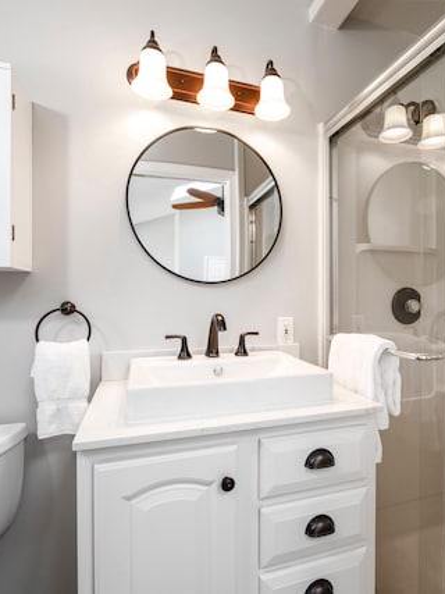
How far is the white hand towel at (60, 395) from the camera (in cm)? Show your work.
Endpoints: (59, 341), (63, 435)
True size ~ 30.1 cm
Apparent size = sqrt((63 - 59)**2 + (435 - 341)**2) = 94 px
Focal length ~ 370 px
Depth = focal length * true size / apparent size = 370 * 30.1 / 94 = 118.5 cm
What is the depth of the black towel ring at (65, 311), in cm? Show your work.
Endpoints: (34, 327), (92, 326)
True size ~ 20.5 cm
Apparent size = sqrt((92 - 34)**2 + (327 - 326)**2) = 58 px
Depth = focal length * true size / apparent size = 370 * 20.5 / 58 = 130.8 cm
